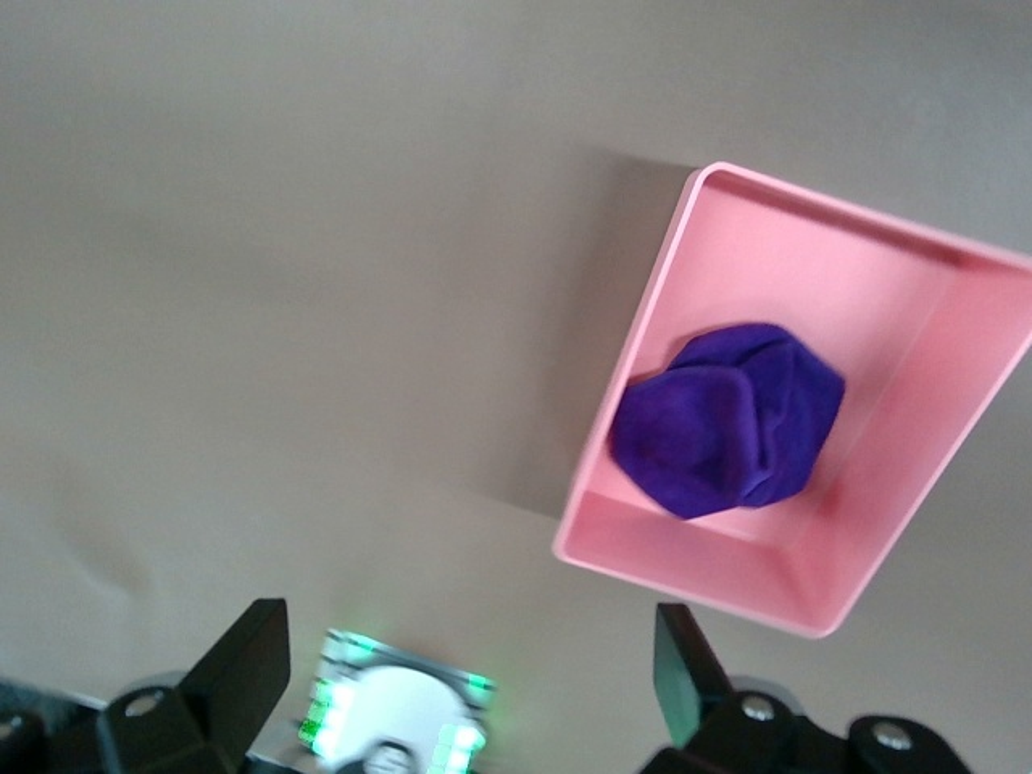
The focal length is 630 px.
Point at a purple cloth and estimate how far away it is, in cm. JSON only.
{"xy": [734, 420], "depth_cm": 50.2}
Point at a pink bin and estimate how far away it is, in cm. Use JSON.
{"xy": [903, 274], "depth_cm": 48.2}
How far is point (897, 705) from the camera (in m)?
0.65
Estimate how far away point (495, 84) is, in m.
0.46
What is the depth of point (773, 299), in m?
0.50
